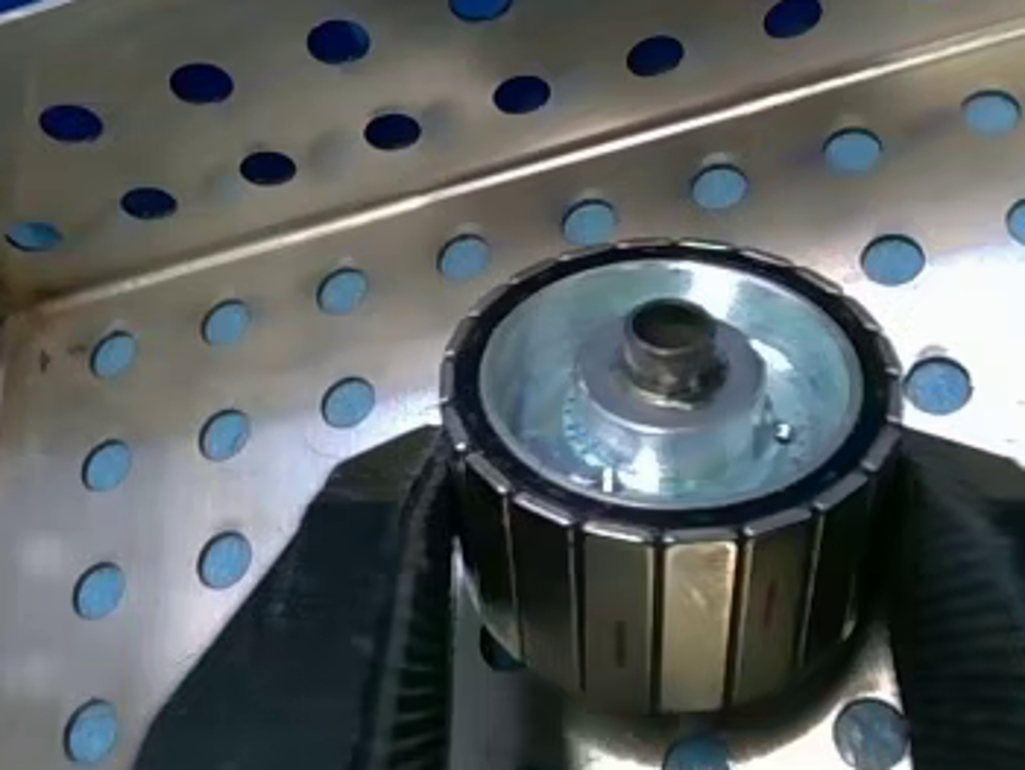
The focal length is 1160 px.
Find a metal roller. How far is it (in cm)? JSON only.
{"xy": [666, 411], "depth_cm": 8.7}
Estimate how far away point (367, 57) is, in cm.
11.9
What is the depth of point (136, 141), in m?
0.12
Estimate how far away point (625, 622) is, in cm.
8.4
